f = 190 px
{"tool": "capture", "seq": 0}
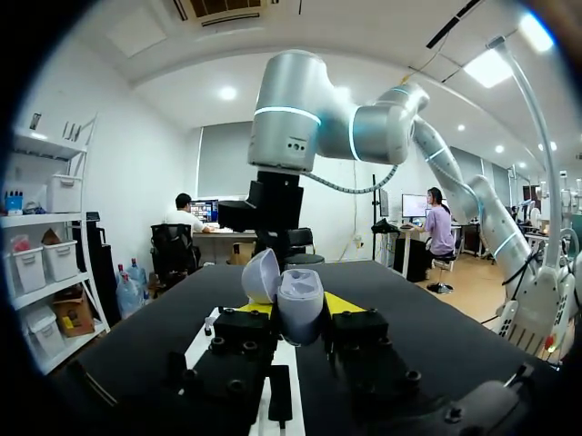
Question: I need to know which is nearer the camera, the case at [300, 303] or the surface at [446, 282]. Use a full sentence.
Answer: Measured from the camera, the closer of the case at [300, 303] and the surface at [446, 282] is the case at [300, 303].

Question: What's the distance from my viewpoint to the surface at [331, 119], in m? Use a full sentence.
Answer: In this image, the depth of the surface at [331, 119] is roughly 0.24 m.

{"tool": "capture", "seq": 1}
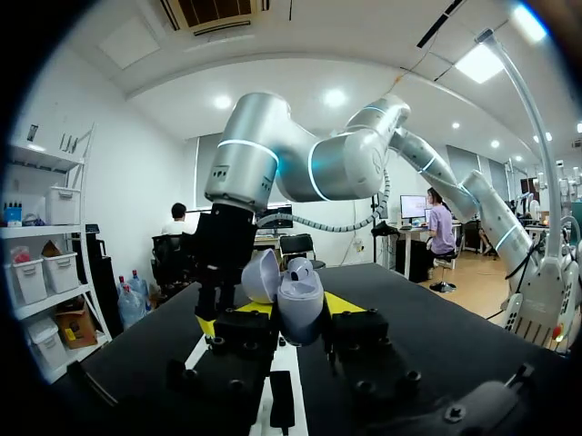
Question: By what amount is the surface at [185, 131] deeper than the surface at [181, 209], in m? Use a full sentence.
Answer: The front-to-back separation from the surface at [181, 209] back to the surface at [185, 131] is 0.48 m.

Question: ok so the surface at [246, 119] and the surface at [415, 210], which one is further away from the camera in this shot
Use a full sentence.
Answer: In this photo, of the surface at [246, 119] and the surface at [415, 210], the more distant one is the surface at [415, 210].

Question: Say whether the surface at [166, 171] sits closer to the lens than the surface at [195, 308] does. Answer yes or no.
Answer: No.

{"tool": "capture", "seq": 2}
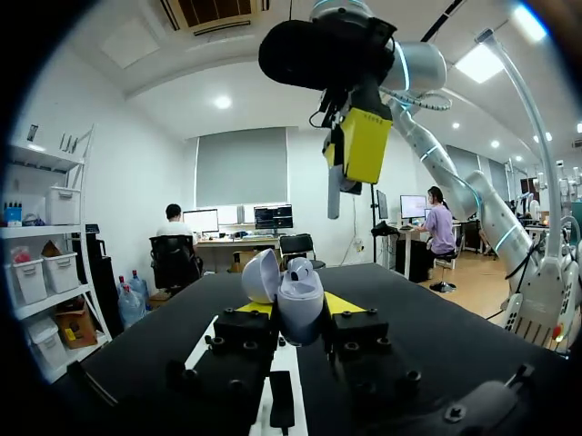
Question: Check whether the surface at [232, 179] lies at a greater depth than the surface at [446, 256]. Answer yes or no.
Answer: Yes.

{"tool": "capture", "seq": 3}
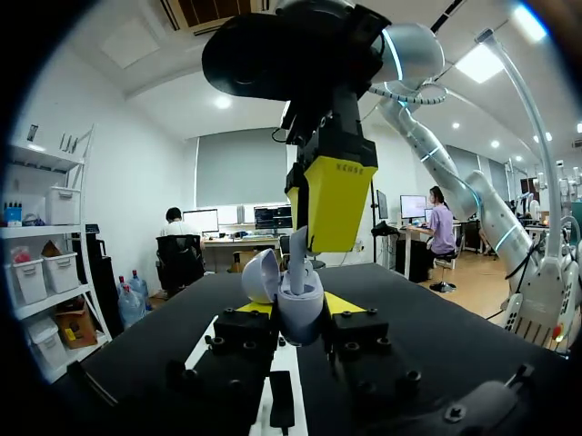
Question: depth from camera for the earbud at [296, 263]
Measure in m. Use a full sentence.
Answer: The camera is separated from the earbud at [296, 263] by 0.09 m.

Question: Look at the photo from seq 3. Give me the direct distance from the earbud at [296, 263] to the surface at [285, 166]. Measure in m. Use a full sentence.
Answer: The surface at [285, 166] lies at a distance from the earbud at [296, 263] of about 2.99 m.

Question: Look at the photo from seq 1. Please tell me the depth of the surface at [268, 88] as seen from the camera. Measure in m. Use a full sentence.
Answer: The camera is separated from the surface at [268, 88] by 1.83 m.

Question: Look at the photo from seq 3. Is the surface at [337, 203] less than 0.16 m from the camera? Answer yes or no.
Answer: Yes.

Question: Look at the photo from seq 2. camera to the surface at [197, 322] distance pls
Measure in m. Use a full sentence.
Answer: As far as I can tell, the surface at [197, 322] is 0.31 m from the camera.

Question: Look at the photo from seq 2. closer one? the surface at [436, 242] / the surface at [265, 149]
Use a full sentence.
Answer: When the surface at [436, 242] and the surface at [265, 149] are compared by distance to the camera, the closer is the surface at [436, 242].

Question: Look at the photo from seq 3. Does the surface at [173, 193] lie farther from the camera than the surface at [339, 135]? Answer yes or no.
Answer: Yes.

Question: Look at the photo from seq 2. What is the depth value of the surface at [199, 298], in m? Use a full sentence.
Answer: Relative to the camera, the surface at [199, 298] sits at a depth of 0.43 m.

